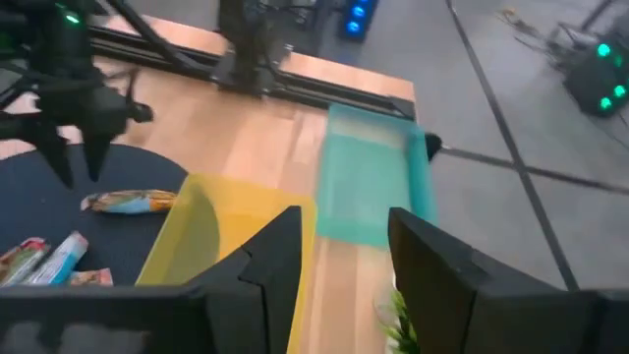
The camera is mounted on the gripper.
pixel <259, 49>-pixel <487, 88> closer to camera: pixel <259, 49>
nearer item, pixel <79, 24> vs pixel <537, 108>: pixel <79, 24>
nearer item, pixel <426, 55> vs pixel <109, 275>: pixel <109, 275>
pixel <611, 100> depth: 2.69m
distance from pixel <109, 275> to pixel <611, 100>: 3.70m
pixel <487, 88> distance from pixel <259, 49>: 2.71m
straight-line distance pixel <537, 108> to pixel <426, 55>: 1.05m
